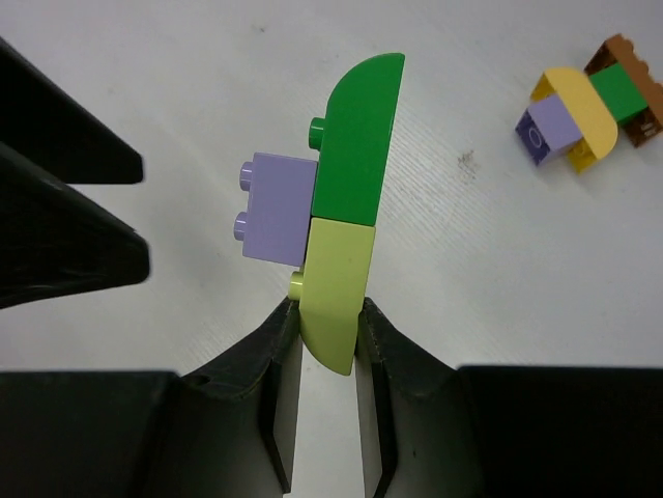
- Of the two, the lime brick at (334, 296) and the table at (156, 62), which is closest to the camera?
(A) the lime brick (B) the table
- (A)
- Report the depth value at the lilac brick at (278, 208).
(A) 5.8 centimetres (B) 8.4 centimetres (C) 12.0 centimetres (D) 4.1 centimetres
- (C)
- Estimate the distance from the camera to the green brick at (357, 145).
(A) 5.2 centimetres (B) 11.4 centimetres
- (B)
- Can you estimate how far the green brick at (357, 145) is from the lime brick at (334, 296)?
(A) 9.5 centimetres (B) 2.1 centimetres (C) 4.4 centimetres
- (C)
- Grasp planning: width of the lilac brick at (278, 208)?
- 1.9 centimetres
